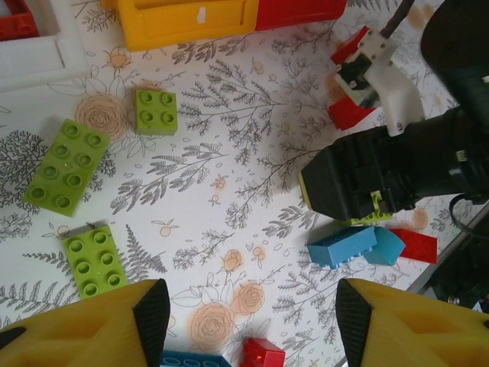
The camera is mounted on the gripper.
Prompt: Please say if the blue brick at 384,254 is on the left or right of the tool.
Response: Right

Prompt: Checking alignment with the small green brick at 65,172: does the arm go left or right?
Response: Left

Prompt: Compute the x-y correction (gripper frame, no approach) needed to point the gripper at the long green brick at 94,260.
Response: Left by 0.11 m; down by 0.07 m

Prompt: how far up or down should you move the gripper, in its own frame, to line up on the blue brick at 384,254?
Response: Down by 0.13 m

